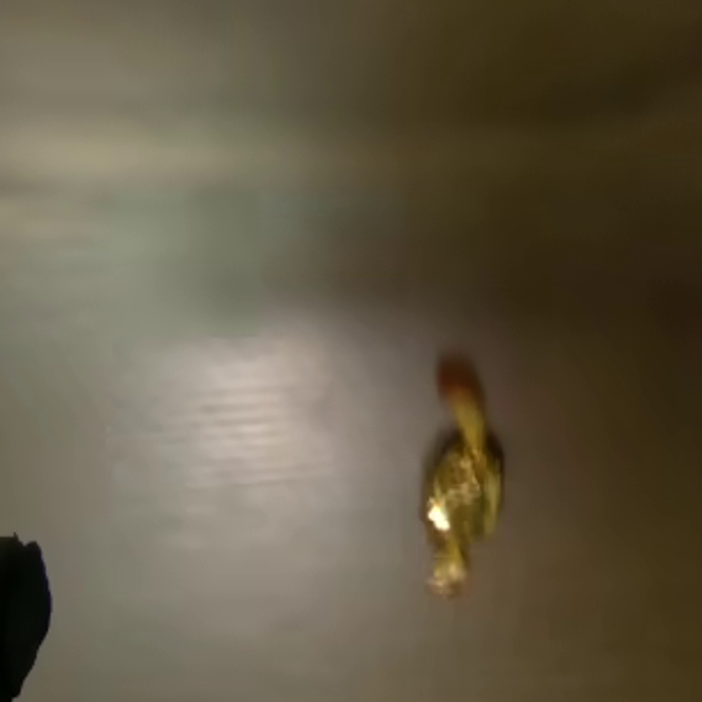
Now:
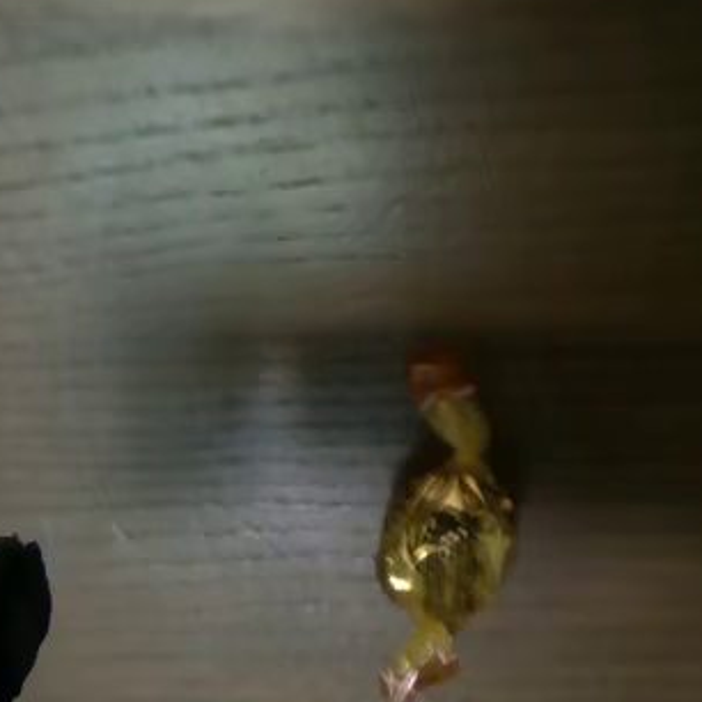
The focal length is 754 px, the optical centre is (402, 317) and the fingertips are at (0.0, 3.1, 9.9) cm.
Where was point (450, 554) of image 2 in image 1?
[466, 495]
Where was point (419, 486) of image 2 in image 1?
[443, 454]
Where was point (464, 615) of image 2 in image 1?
[475, 538]
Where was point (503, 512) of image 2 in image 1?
[496, 468]
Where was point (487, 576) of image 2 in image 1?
[489, 511]
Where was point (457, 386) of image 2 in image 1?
[461, 389]
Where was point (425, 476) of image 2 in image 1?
[446, 448]
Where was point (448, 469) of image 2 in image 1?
[461, 443]
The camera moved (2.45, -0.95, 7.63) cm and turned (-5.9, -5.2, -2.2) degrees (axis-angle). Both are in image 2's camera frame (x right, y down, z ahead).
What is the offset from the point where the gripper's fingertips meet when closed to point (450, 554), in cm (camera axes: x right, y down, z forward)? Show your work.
Match in image 1: (466, 495)
Lens distortion: small
With the camera's turn undone = (466, 495) rotated by (5.9, 5.2, 2.2) degrees = (528, 420)
Parallax in y = 420 − 554 = -134 px
Pixels from centre = 420 − 317 = 103 px
Depth = (focal length × move down − pixels from centre × move ahead) / parallax = (754 × (-0.95) − 103 × 7.63) / (-134) = (-716.3 − 785.89) / (-134) = -1502.19 / (-134) = 11.2 cm
Right of the camera = (x − centre x) × depth / focal length = (450 − 402) × 11.2 / 754 = 0.7 cm
Down from the camera = (y − centre y) × depth / focal length = (554 − 317) × 11.2 / 754 = 3.5 cm
Offset = (right, down, depth) − fingertips = (0.7, 3.5, 11.2) − (0.0, 3.1, 9.9) = (0.7, 0.4, 1.3) cm
Between the fingers? maybe
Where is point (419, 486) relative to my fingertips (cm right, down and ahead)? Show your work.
Match in image 1: (443, 454)
Lens distortion: small
With the camera's turn undone = (443, 454) rotated by (5.9, 5.2, 2.2) degrees = (507, 379)
Parallax in y = 379 − 486 = -107 px
Pixels from centre = 379 − 317 = 62 px
Depth = (focal length × move down − pixels from centre × move ahead) / parallax = (754 × (-0.95) − 62 × 7.63) / (-107) = (-716.3 − 473.06) / (-107) = -1189.36 / (-107) = 11.1 cm
Right of the camera = (x − centre x) × depth / focal length = (419 − 402) × 11.1 / 754 = 0.3 cm
Down from the camera = (y − centre y) × depth / focal length = (486 − 317) × 11.1 / 754 = 2.5 cm
Offset = (right, down, depth) − fingertips = (0.3, 2.5, 11.1) − (0.0, 3.1, 9.9) = (0.3, -0.6, 1.2) cm
Between the fingers? maybe
